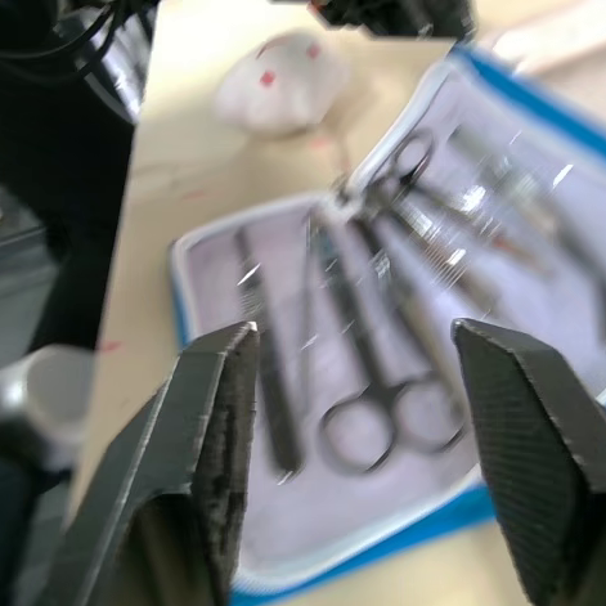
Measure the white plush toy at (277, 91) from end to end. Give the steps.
Physical span ≈ 6.8 cm
Edges: (251, 130), (315, 37)
Span in the image = √((315 - 251)² + (130 - 37)²) = 113 px
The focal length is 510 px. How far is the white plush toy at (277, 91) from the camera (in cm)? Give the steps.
Distance from the camera = focal length · physical span / span in the image = 510 · 6.8 / 113 = 30.7 cm
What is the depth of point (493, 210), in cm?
20.3
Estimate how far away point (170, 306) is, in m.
0.24
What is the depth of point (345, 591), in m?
0.14
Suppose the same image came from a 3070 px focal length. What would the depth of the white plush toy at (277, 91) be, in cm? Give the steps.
Distance from the camera = focal length · physical span / span in the image = 3070 · 6.8 / 113 = 184.7 cm
